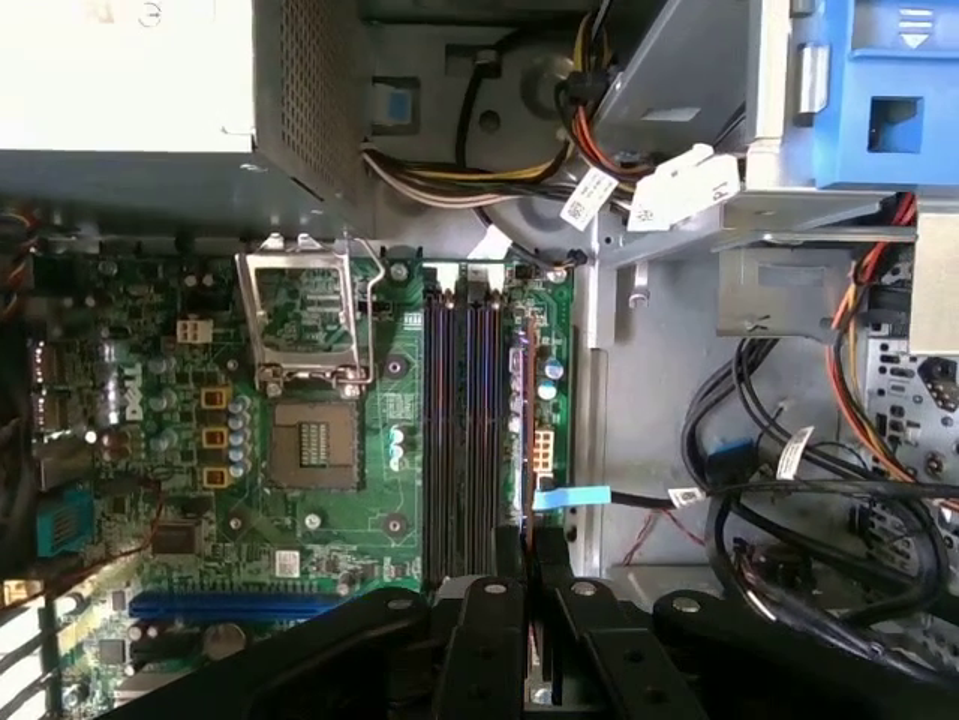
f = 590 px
To drag the CPU socket toward the middle of the image, which side of it do you hold, right or left?
right
If you stood opposite the camera facing the lens, which side is the CPU socket on, left or right?
right
If a curtain were drawn across the photo starting from the left edge, would the motherboard at (195, 449) be hidden before the centre is?
yes
